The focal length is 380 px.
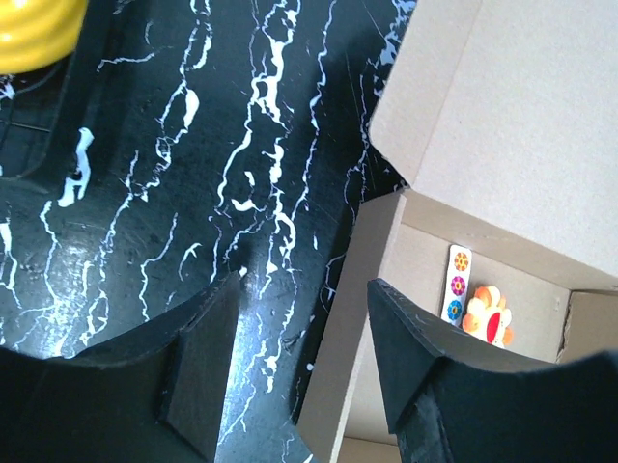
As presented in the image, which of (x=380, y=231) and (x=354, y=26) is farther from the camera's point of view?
(x=354, y=26)

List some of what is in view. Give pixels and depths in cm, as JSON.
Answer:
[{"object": "paper box", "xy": [503, 125], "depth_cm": 26.1}]

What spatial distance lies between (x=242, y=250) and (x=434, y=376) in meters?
0.210

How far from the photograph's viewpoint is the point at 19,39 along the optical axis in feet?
0.632

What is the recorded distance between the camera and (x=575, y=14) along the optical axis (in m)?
0.262

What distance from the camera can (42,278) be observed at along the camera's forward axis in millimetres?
230

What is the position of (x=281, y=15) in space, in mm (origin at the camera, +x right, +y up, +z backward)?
(-22, 168, -287)

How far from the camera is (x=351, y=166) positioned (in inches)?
11.96

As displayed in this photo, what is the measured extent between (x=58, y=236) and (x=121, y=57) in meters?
0.125

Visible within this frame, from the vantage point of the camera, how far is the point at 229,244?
0.884 feet

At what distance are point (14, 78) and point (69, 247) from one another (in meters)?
0.107

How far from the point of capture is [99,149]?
0.243 m

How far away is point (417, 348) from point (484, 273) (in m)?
0.292

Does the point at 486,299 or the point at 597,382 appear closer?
the point at 597,382

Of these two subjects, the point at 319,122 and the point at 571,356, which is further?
the point at 571,356

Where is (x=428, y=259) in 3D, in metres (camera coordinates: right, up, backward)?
(0.102, -0.021, -0.324)

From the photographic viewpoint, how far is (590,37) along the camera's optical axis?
0.269 metres

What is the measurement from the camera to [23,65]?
202mm
